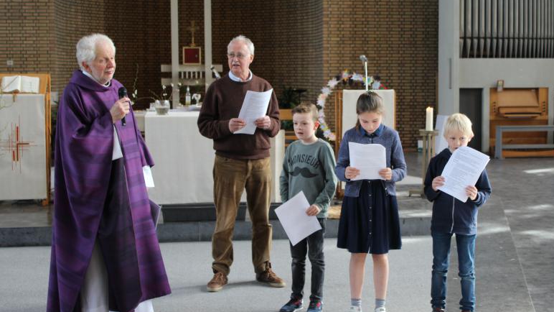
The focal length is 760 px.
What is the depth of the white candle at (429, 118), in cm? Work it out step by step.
Edge pixels: (429, 106), (429, 131)
True size ~ 23.8 cm
Size in the image = 131 - 106 = 25 px
Depth = focal length * true size / size in the image = 760 * 23.8 / 25 = 723.5 cm
